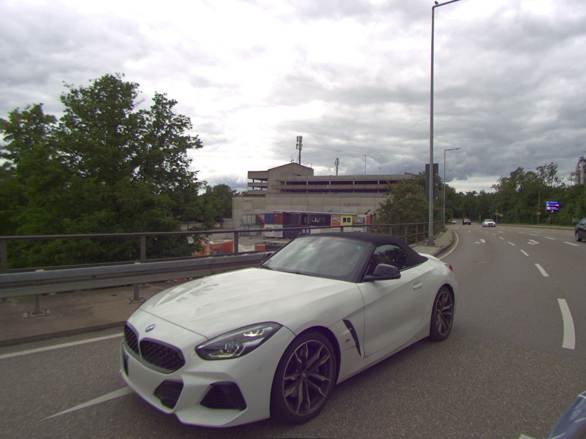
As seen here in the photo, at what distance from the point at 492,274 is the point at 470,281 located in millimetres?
1476

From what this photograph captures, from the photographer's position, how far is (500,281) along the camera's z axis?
8087 millimetres

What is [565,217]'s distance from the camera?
72.9 meters

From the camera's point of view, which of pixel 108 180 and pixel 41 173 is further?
pixel 108 180

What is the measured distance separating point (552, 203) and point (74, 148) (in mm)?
91210

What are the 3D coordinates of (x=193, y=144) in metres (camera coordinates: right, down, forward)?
(-5.30, -3.87, 19.49)

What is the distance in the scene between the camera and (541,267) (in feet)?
34.3

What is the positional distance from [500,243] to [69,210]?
22.1 metres

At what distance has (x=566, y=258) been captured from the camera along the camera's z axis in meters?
12.5

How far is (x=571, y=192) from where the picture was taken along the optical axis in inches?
2848

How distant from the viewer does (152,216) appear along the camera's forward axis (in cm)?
1565

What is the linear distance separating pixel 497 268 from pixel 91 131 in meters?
17.8

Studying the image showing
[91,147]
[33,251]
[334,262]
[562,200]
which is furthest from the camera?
[562,200]

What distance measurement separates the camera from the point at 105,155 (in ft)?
51.9

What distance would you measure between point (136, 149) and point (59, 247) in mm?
5872

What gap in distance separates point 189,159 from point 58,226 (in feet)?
21.6

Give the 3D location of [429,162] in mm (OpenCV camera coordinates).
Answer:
(6616, -2642, 17421)

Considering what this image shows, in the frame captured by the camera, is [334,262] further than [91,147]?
No

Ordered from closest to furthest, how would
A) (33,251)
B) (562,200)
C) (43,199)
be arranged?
(33,251) → (43,199) → (562,200)

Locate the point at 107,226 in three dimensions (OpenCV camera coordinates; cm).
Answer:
(-814, 32, 1609)

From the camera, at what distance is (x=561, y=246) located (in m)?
17.8

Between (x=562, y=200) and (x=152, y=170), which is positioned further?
(x=562, y=200)

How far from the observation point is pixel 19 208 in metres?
17.8
